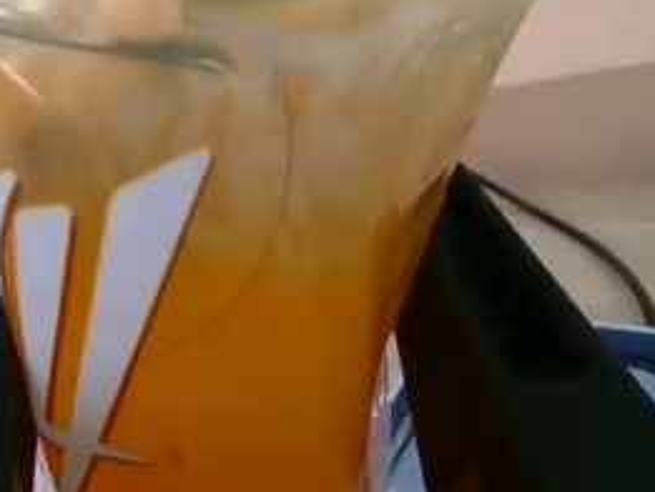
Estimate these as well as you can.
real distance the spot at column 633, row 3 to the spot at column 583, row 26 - 3cm.
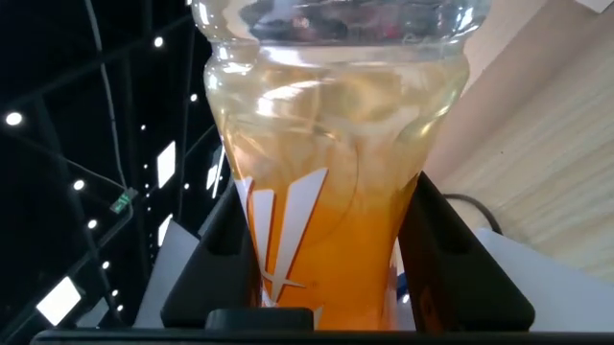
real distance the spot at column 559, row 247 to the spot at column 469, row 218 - 10cm.
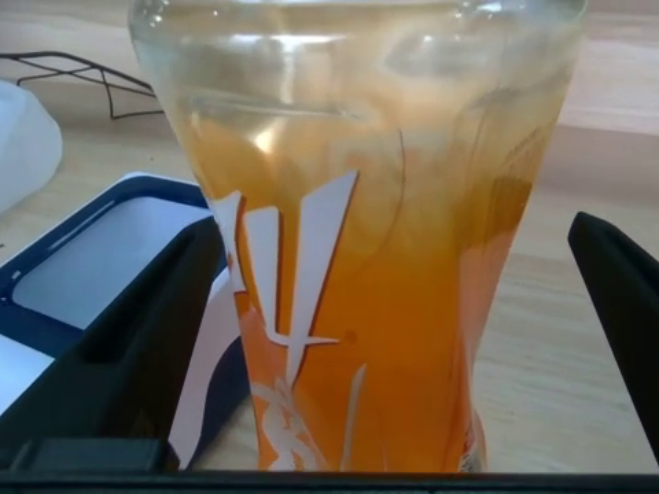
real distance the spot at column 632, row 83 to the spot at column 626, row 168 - 9cm.
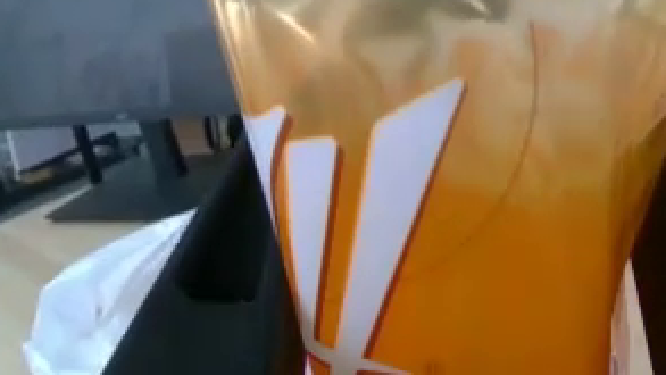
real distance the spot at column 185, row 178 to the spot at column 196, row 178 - 2cm.
